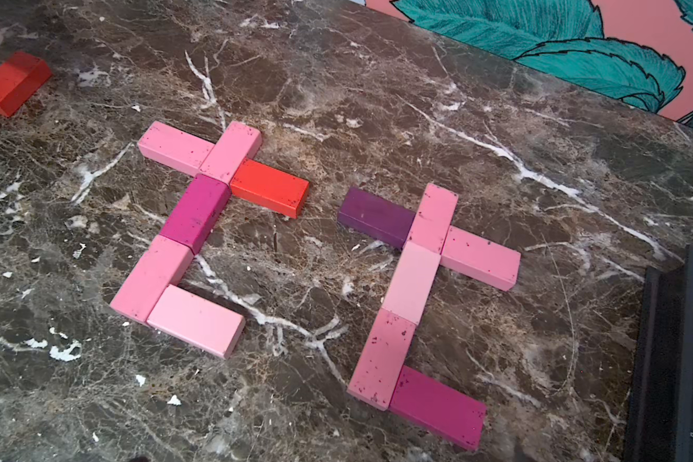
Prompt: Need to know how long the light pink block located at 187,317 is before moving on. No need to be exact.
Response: 63 millimetres

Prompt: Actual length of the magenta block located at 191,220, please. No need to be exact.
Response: 57 millimetres

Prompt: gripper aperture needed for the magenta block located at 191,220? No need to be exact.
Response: 32 millimetres

